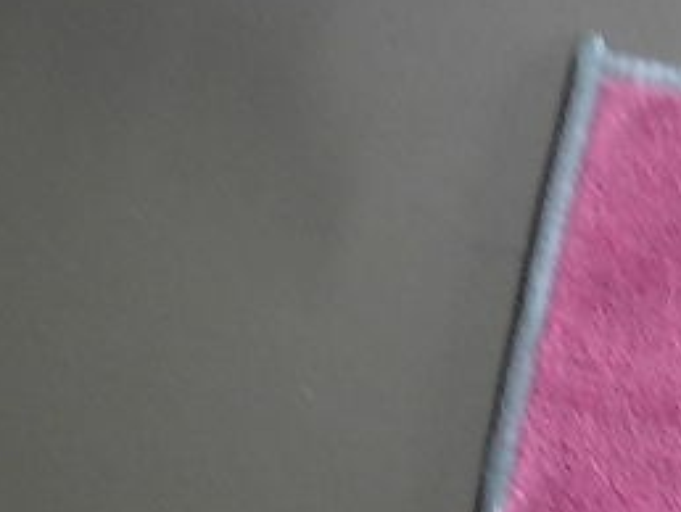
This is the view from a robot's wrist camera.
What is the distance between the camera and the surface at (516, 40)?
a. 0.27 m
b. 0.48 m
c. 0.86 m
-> a.
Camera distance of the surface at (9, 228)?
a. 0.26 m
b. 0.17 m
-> a.
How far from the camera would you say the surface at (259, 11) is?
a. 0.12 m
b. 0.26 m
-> b.
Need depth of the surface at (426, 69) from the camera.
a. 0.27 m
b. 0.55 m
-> a.
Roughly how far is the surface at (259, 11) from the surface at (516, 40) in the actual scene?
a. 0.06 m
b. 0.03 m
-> a.
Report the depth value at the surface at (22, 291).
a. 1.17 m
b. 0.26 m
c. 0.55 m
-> b.
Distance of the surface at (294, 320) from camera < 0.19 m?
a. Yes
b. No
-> b.
